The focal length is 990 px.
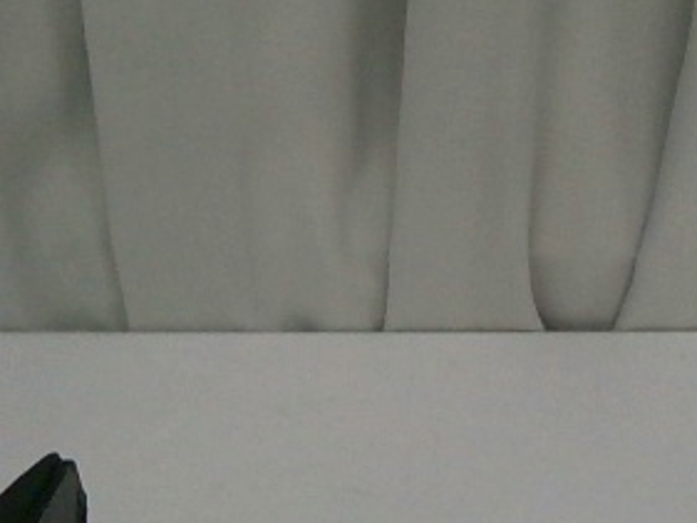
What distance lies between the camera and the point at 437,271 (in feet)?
1.794

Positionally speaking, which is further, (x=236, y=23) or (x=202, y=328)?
(x=202, y=328)

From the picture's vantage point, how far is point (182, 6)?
45.0cm

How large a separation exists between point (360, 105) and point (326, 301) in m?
0.126

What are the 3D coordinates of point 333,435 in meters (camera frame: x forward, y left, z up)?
(0.509, 0.007, -0.089)

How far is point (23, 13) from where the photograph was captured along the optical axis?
0.468m

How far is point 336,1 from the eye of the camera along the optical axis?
0.456 m

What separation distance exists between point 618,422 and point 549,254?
9.8 cm

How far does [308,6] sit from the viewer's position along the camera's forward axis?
45.6 centimetres

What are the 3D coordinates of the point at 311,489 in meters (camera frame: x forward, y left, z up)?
(0.477, 0.018, -0.109)

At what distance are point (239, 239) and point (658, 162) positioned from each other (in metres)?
0.225

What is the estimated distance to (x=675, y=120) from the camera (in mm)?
478

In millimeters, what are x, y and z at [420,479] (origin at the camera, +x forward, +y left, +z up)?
(482, -35, -106)

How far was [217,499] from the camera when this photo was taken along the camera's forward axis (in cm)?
47.3

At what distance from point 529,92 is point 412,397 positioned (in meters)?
0.174

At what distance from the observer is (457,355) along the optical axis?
1.856ft

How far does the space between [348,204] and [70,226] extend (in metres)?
0.154

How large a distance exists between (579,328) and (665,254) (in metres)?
0.074

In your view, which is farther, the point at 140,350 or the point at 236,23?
the point at 140,350

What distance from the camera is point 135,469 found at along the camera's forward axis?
489 millimetres
